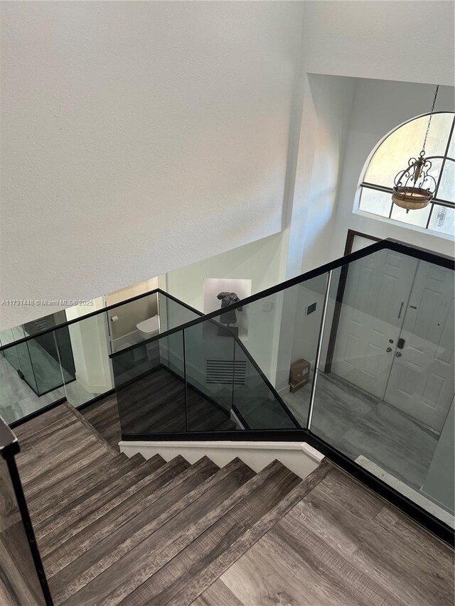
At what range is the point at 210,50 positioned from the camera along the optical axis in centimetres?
328

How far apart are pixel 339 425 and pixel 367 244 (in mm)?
3483

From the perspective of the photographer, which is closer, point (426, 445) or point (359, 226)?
point (426, 445)

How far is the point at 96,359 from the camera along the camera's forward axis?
571 centimetres

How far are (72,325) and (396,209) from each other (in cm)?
417

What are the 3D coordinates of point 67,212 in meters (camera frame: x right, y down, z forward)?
(-1.09, -0.61, 2.95)

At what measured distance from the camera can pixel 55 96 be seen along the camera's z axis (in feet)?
8.62

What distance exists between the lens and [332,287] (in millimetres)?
2527

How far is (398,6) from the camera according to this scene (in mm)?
3266

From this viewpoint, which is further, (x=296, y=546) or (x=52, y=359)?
(x=52, y=359)

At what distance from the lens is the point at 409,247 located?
7.03 ft

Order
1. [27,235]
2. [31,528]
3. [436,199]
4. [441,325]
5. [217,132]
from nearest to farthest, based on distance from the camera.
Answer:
[31,528] → [441,325] → [27,235] → [217,132] → [436,199]

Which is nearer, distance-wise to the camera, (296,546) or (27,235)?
(296,546)

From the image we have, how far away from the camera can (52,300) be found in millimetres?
3104

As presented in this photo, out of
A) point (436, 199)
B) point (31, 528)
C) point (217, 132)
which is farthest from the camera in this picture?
point (436, 199)

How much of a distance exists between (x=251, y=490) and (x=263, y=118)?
311 centimetres

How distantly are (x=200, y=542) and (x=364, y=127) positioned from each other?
4.63 metres

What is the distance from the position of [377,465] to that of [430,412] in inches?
18.1

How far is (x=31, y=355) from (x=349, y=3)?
4768 millimetres

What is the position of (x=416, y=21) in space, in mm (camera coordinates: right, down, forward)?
(1410, -2095, 3221)

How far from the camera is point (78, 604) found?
2182mm

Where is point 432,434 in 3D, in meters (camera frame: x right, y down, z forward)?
(1.11, 0.71, 2.34)

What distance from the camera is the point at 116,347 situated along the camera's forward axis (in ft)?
20.1
